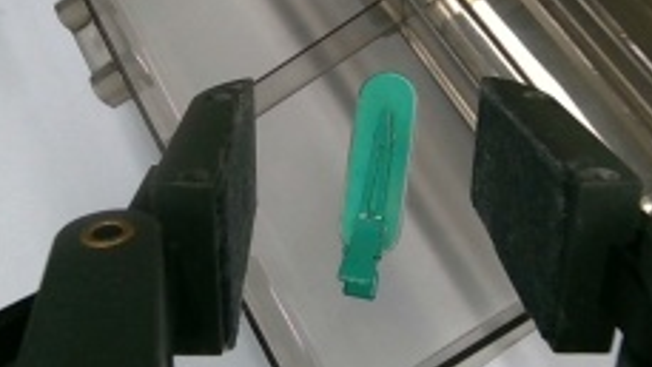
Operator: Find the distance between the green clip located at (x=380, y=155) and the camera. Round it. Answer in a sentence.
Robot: Measured from the camera, the green clip located at (x=380, y=155) is 0.14m away.
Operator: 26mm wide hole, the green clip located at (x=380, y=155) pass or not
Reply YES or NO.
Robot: YES.
